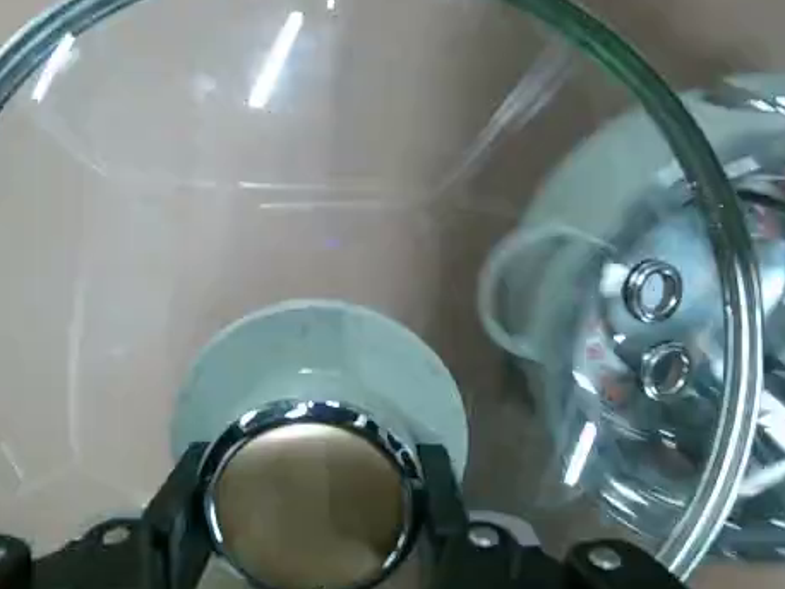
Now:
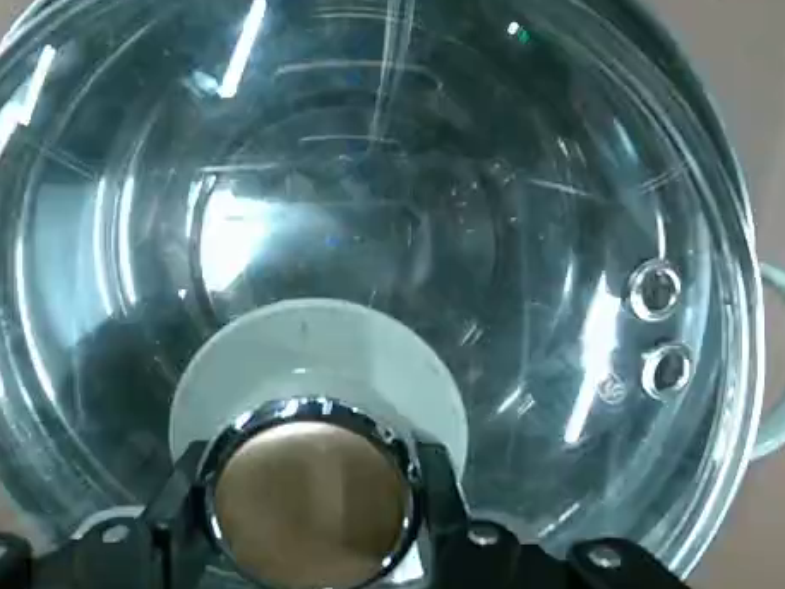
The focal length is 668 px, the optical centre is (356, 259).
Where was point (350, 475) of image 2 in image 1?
moved
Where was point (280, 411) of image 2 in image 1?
moved
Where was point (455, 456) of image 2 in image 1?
moved
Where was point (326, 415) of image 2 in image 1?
moved
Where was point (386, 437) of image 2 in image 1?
moved
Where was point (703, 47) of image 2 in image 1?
out of view
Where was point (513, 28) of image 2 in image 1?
out of view
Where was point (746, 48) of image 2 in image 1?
out of view
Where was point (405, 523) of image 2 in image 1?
moved
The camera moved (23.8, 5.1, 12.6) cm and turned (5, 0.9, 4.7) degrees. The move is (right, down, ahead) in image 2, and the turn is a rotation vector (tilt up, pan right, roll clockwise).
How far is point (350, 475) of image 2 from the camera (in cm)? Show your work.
Same point in image 1: it moved, so can't triangulate
Estimated depth ≈ 13.3 cm
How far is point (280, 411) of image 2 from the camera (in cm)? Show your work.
Same point in image 1: it moved, so can't triangulate
Estimated depth ≈ 13.4 cm
